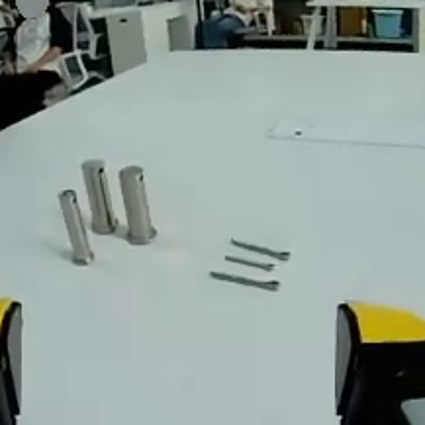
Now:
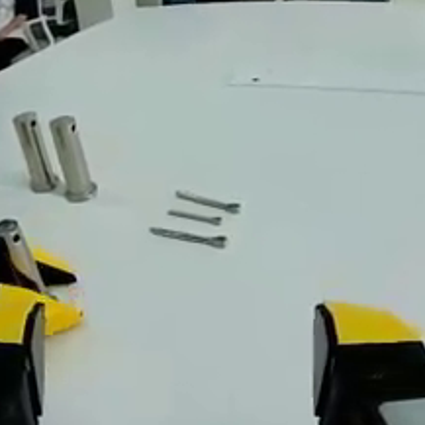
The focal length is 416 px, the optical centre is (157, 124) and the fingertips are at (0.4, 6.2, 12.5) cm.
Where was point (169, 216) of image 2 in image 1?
[226, 262]
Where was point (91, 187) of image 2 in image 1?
[151, 231]
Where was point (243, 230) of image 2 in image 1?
[292, 275]
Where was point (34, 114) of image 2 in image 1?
[102, 162]
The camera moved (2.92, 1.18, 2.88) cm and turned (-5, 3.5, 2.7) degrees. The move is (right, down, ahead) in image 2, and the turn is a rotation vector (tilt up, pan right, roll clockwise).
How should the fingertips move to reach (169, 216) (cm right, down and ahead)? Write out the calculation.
Same point in image 1: (226, 262)
Lens distortion: too large to triangulate
Depth: about 28.1 cm
Right of the camera = (x - centre x) * depth / focal length = (169 - 157) * 28.1 / 416 = 0.8 cm
Down from the camera = (y - centre y) * depth / focal length = (216 - 124) * 28.1 / 416 = 6.2 cm
From the fingertips = (right, down, depth) - fingertips = (0.8, 6.2, 28.1) - (0.4, 6.2, 12.5) = (0.4, 0.0, 15.6) cm
Is that point where the fingertips would close? no
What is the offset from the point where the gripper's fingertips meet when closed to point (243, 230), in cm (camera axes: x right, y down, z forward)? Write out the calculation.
Same point in image 1: (292, 275)
Lens distortion: too large to triangulate
Depth: about 25.7 cm
Right of the camera: about 5.5 cm
Down from the camera: about 6.8 cm
From the fingertips = (right, down, depth) - fingertips = (5.5, 6.8, 25.7) - (0.4, 6.2, 12.5) = (5.1, 0.6, 13.2) cm
Is that point where the fingertips would close? no
